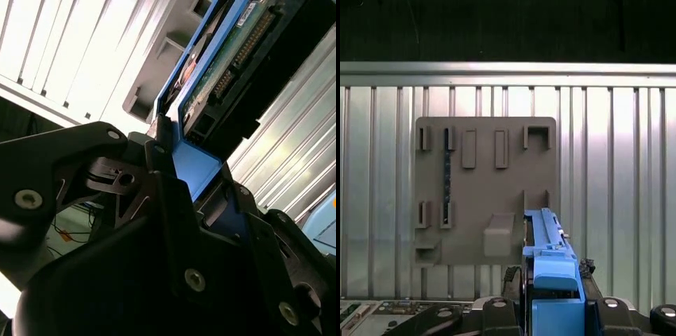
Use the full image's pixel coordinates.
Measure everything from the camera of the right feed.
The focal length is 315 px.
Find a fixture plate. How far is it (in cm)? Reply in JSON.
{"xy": [486, 184], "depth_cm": 45.9}
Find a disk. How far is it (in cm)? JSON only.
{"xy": [549, 260], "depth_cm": 13.4}
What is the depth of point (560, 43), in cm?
128.4
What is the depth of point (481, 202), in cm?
45.9
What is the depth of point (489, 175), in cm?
45.9
